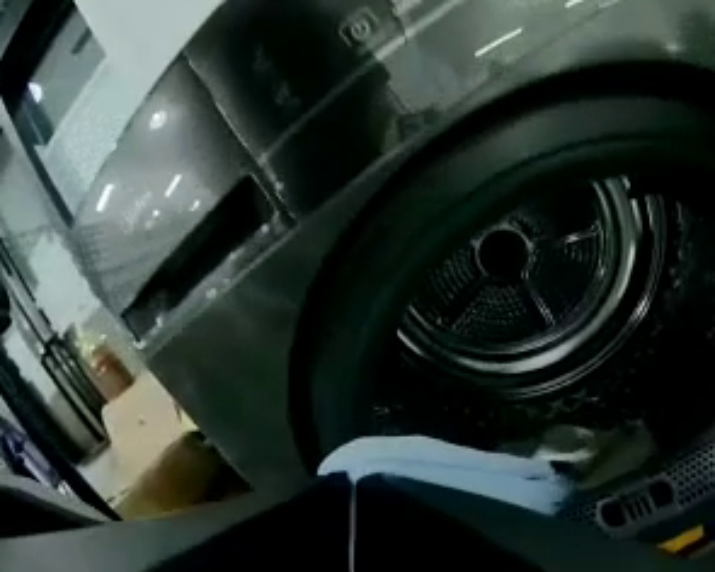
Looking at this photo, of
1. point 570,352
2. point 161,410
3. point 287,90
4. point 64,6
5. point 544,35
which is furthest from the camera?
point 64,6

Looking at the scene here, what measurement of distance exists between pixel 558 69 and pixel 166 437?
1323 mm

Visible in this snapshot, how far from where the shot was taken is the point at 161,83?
19.8cm

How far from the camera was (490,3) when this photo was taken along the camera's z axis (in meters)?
0.144

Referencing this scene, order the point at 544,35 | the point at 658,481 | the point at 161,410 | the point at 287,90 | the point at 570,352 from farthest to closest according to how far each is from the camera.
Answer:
the point at 161,410
the point at 570,352
the point at 658,481
the point at 287,90
the point at 544,35

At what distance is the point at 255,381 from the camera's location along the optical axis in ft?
0.850

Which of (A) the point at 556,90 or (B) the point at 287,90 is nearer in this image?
(A) the point at 556,90

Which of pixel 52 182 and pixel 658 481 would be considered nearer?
pixel 658 481

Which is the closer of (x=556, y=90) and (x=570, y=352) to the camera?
(x=556, y=90)

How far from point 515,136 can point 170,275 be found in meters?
0.235

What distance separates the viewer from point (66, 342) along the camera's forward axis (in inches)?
73.29

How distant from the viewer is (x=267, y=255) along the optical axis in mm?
215

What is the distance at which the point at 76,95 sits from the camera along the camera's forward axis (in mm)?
1475

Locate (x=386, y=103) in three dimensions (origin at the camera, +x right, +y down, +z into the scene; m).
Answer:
(0.014, -0.090, 0.170)

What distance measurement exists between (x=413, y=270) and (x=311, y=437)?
156mm

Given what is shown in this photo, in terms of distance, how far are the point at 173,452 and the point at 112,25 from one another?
54.10 inches

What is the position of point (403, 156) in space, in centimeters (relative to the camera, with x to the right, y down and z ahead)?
(2.3, -6.4, 17.6)

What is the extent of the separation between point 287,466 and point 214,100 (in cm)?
27.9

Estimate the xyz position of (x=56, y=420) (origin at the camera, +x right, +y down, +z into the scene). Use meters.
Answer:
(-2.132, 0.938, 2.075)

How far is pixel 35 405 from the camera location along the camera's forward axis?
207.4 cm

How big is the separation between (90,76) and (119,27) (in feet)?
2.523

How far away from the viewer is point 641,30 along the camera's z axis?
13.1 cm

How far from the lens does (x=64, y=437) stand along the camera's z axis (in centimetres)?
211.3
